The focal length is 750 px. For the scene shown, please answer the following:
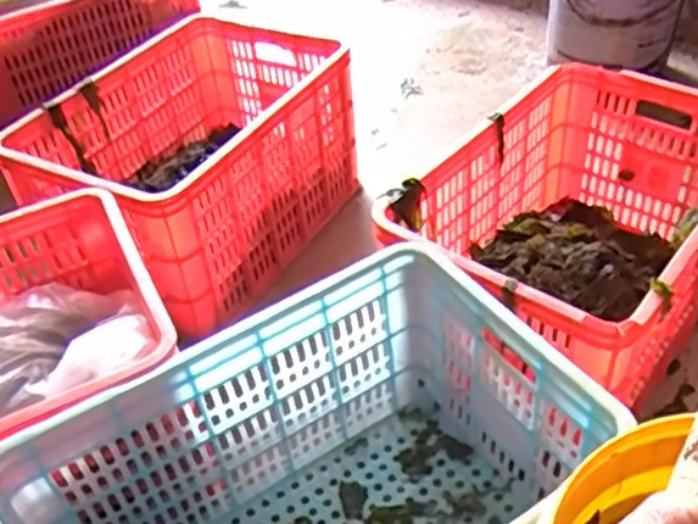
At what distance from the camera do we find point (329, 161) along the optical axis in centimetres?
139.1

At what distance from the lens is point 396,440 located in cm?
102.7

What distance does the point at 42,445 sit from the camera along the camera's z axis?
0.74 meters

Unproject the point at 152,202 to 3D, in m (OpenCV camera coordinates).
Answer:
(-0.264, -0.080, 1.016)

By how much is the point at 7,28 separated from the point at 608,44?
1277 mm

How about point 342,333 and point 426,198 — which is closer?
point 342,333

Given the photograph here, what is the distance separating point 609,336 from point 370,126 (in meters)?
1.02

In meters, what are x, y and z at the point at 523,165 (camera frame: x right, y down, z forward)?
(0.288, -0.160, 1.230)

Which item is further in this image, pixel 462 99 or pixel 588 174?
pixel 462 99

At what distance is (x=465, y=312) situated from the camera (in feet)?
2.77

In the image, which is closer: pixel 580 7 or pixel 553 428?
pixel 553 428

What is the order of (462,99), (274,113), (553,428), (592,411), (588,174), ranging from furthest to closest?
(462,99)
(588,174)
(274,113)
(553,428)
(592,411)

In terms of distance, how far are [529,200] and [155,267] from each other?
0.65m

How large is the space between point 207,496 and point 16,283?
16.55 inches

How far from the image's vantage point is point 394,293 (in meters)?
0.92

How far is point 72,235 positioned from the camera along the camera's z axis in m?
1.06

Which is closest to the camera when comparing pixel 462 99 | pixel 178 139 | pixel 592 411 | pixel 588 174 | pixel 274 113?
pixel 592 411

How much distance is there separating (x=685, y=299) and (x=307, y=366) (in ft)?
1.76

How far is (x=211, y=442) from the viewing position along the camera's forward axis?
0.88 metres

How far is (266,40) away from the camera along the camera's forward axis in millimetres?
1422

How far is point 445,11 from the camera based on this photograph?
2176 mm

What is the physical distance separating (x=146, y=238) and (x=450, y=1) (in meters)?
1.52

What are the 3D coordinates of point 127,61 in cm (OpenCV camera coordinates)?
(-40.5, -36.6, 137.9)
